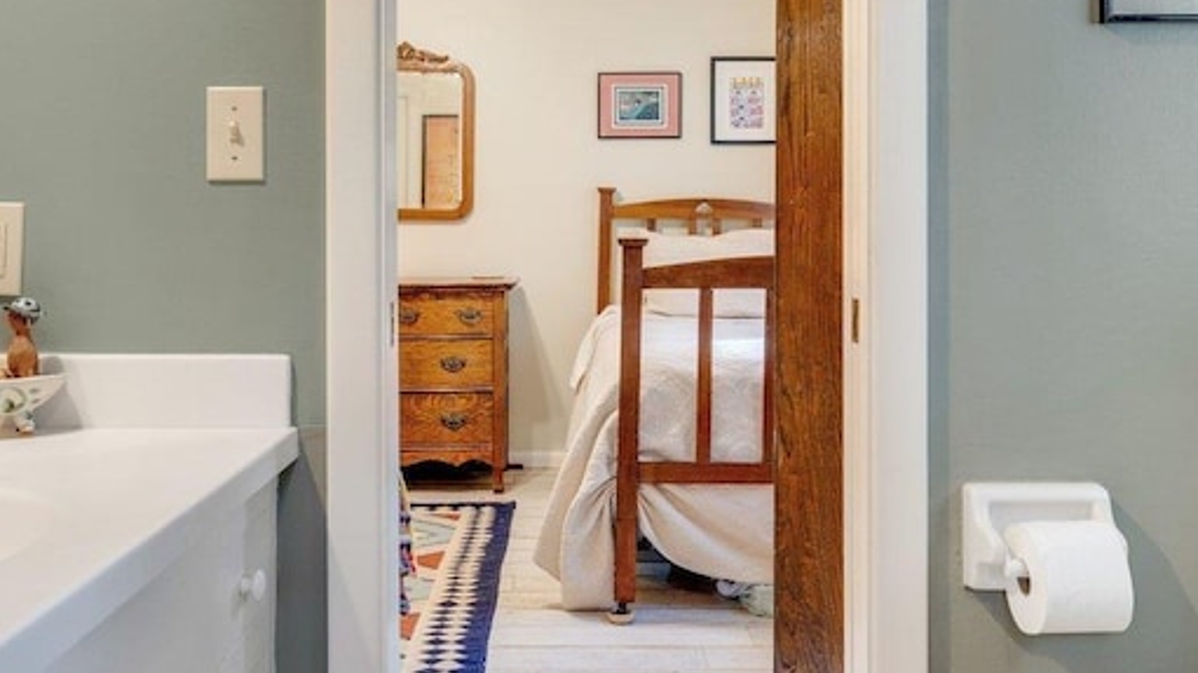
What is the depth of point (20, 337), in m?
1.53
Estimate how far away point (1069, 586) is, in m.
1.47
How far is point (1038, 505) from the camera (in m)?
1.58
